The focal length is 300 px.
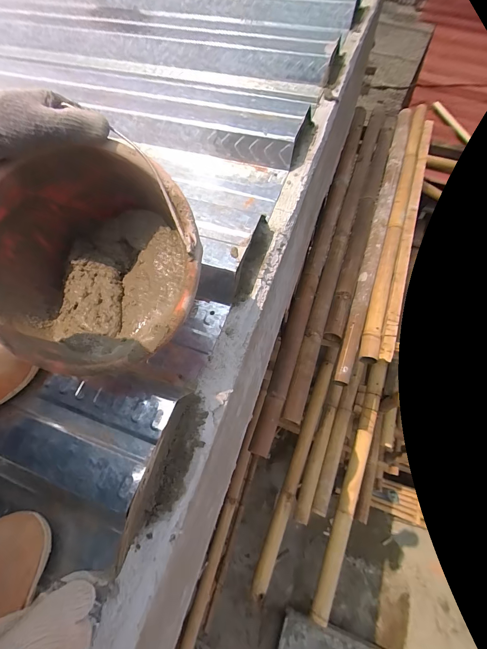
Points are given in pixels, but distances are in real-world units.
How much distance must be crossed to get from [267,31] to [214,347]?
33.40 inches

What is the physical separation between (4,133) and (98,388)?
0.903 feet

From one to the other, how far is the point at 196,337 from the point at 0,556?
0.32 meters

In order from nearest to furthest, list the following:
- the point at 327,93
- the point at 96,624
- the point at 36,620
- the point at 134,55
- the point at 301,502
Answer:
the point at 36,620 < the point at 96,624 < the point at 327,93 < the point at 134,55 < the point at 301,502

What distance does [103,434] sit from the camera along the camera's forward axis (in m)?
0.36

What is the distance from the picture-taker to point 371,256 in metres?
1.10

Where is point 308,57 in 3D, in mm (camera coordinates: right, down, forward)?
(152, -626, 714)

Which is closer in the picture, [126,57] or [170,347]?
[170,347]

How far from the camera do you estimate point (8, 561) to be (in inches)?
12.10

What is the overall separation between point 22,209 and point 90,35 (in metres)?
0.84

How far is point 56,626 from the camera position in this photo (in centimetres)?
22.1

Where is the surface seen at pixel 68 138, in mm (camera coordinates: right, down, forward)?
(-170, -180, 295)

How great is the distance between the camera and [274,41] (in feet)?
2.46

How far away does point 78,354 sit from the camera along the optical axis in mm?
345

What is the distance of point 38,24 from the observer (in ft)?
2.84

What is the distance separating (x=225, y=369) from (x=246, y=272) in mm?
168

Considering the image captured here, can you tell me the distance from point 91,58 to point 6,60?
0.30 meters

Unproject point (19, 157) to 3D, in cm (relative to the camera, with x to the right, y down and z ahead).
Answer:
(-22.5, -16.8, 30.6)

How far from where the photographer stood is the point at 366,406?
54.54 inches

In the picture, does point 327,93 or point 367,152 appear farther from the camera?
point 367,152

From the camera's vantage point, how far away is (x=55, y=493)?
1.242 feet

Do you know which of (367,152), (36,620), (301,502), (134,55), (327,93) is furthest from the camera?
(367,152)

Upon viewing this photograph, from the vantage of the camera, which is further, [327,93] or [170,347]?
[327,93]
